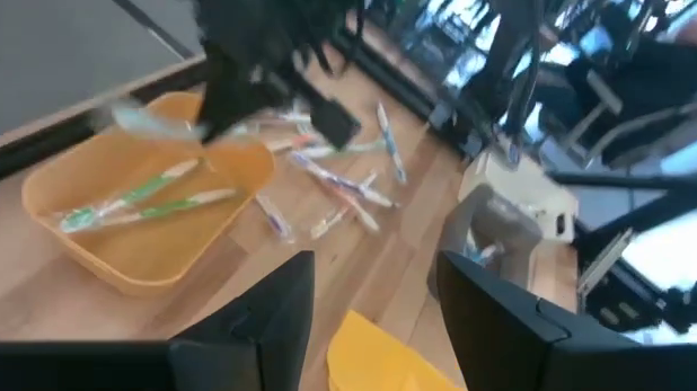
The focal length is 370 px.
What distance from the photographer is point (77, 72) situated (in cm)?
140.7

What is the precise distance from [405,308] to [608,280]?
548mm

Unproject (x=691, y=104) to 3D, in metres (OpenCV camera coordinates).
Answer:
(1.686, -0.449, 1.775)

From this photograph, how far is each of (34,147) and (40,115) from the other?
118.9cm

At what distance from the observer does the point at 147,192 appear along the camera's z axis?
393mm

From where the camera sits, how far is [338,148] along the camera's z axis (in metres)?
0.26

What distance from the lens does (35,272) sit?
0.32 meters

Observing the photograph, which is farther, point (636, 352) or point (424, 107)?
point (424, 107)

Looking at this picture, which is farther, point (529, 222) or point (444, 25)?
point (444, 25)

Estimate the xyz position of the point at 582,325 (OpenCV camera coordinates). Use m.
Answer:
(0.041, 0.023, 0.063)

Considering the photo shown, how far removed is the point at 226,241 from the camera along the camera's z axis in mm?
419

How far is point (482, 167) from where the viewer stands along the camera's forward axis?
634 mm

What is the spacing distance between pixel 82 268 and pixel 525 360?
394mm

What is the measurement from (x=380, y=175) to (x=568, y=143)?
2.03 metres

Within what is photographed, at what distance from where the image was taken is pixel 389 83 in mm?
751

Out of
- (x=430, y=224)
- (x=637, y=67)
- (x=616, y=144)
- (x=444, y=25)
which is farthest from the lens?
(x=444, y=25)

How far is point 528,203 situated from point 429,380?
1.437 ft

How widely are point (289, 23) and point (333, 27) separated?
0.162ft

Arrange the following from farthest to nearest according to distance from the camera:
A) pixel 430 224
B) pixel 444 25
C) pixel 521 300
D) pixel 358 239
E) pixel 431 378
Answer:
1. pixel 444 25
2. pixel 430 224
3. pixel 358 239
4. pixel 431 378
5. pixel 521 300

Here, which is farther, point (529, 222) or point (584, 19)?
point (584, 19)

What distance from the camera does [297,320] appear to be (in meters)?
0.08

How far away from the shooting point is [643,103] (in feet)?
6.07

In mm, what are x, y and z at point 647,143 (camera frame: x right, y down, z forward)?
(1661, -288, 2002)
